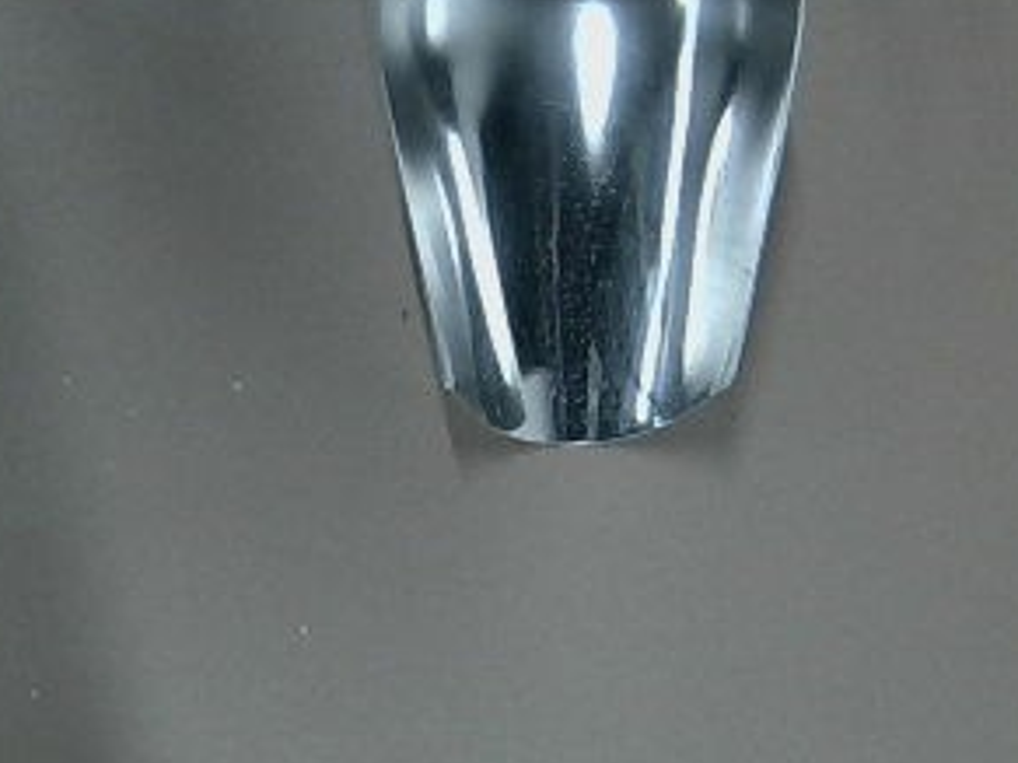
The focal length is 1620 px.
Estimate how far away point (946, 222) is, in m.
0.402
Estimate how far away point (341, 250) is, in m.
0.409
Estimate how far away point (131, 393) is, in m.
0.411
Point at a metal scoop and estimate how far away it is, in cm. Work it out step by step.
Location: (589, 5)
Opposite edges: (386, 71), (792, 71)
Size in the image = 792 − 386 = 406 px
Real size ≈ 9.3 cm
Distance from the camera = focal length × real size ÷ size in the image = 1620 × 9.3 ÷ 406 = 37.1 cm
